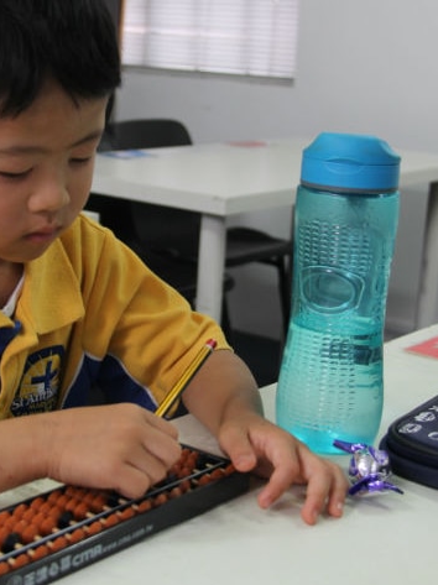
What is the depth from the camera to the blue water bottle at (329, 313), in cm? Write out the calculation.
Opposite edges: (356, 133), (323, 455)
Physical size across the line of sight ≈ 26.9 cm
Size in the image = √((356 − 323)² + (455 − 133)²) = 324 px
Focal length ≈ 990 px
Depth = focal length × physical size / size in the image = 990 × 26.9 / 324 = 82.2 cm
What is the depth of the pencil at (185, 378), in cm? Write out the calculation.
Opposite edges: (213, 339), (161, 417)
Physical size across the line of sight ≈ 7.8 cm
Size in the image = √((213 − 161)² + (417 − 339)²) = 94 px
Depth = focal length × physical size / size in the image = 990 × 7.8 / 94 = 82.1 cm
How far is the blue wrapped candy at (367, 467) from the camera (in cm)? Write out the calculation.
Opposite edges: (333, 442), (403, 493)
Physical size across the line of sight ≈ 6.6 cm
Size in the image = √((403 − 333)² + (493 − 442)²) = 87 px
Depth = focal length × physical size / size in the image = 990 × 6.6 / 87 = 75.1 cm
